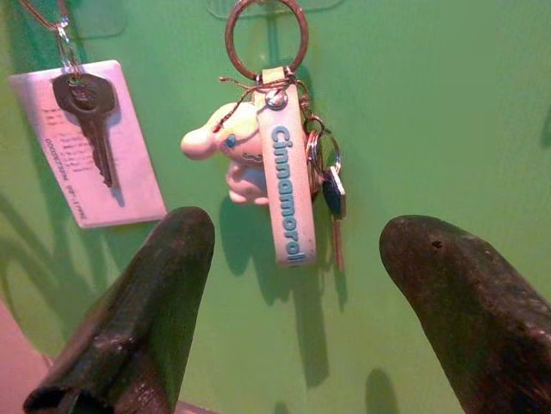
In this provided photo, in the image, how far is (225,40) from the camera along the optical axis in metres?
0.11

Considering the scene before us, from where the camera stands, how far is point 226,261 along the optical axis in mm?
166

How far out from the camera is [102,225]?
178 millimetres

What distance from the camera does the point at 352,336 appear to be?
0.16 meters

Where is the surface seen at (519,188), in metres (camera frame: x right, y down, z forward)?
(0.076, -0.005, 0.108)

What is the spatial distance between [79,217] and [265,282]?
0.334ft

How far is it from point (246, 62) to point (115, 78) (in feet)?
0.19

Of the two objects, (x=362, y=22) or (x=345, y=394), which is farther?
(x=345, y=394)

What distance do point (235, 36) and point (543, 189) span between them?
0.11m

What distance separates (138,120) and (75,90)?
0.03 meters

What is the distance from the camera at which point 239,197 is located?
118mm

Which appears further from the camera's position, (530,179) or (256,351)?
(256,351)

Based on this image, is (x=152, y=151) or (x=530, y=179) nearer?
(x=530, y=179)

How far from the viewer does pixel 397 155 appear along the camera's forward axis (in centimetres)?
11.6

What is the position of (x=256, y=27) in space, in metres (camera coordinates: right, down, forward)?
(-0.006, -0.056, 0.109)

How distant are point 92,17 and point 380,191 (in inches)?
4.84

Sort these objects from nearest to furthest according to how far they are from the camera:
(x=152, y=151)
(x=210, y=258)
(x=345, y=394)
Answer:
(x=210, y=258), (x=152, y=151), (x=345, y=394)

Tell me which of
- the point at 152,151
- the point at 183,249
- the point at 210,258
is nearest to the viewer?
the point at 183,249

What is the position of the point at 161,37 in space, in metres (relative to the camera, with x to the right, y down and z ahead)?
(-0.041, -0.059, 0.122)

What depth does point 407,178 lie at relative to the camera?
11.8cm

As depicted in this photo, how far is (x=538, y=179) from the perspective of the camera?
105 millimetres

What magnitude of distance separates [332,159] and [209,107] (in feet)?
0.16

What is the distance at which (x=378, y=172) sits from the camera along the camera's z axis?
0.394 ft
